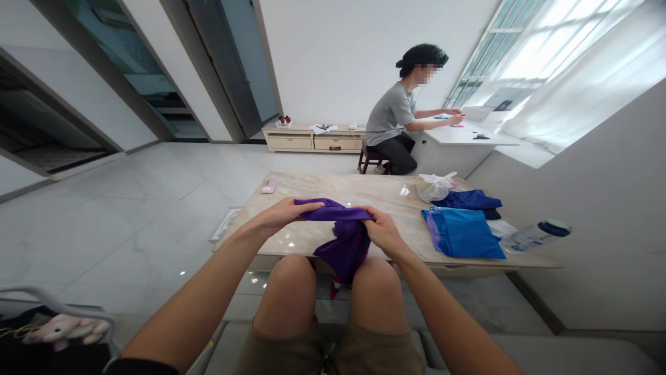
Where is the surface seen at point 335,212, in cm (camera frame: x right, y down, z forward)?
(1.1, 6.8, 33.3)

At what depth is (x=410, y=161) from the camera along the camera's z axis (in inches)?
50.91

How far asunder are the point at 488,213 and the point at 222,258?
1.080 metres

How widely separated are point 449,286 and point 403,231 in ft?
2.197

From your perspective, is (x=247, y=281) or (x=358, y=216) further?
(x=247, y=281)

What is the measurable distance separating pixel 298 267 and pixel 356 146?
6.966 ft

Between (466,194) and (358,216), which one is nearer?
(358,216)

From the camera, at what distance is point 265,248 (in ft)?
8.914

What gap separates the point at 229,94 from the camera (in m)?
2.335

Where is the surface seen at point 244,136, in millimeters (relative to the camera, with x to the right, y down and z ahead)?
(-1531, -1236, 2901)

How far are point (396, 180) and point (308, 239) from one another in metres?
0.719

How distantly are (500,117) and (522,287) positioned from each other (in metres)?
2.072

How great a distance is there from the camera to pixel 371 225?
1.065ft

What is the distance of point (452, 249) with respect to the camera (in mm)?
612

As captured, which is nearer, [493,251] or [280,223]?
[280,223]

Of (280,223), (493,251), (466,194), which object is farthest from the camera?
(466,194)

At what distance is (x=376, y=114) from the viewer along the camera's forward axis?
1239 mm

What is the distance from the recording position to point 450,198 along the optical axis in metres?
0.857

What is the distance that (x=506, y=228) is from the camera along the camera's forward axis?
0.708m

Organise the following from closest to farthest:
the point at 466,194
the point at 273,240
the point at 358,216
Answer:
1. the point at 358,216
2. the point at 466,194
3. the point at 273,240

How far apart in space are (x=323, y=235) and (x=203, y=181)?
1.889 meters

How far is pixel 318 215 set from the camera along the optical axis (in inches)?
12.80

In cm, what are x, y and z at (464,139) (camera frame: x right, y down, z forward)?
(87.1, -41.7, 105.0)
